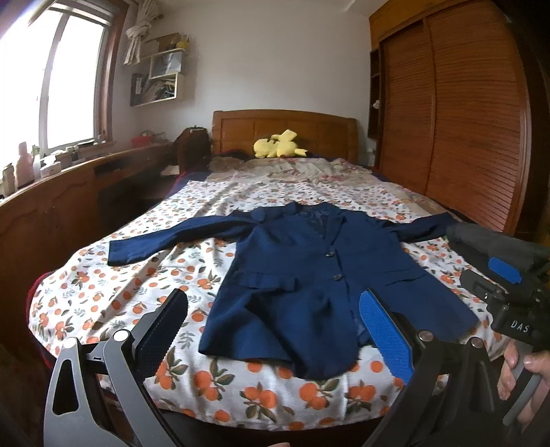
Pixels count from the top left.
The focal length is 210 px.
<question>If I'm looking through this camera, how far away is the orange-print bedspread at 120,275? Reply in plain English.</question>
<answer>That's 406 mm.</answer>
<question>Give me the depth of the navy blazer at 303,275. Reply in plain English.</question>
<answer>I'd say 448 mm.</answer>
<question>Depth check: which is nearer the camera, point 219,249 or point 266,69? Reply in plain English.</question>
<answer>Pretty sure it's point 219,249.</answer>
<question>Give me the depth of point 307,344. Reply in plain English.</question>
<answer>277 mm or so.</answer>
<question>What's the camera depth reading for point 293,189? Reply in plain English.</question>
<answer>About 1120 mm from the camera.</answer>
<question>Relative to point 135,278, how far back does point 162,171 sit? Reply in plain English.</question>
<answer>1303 mm more distance.</answer>
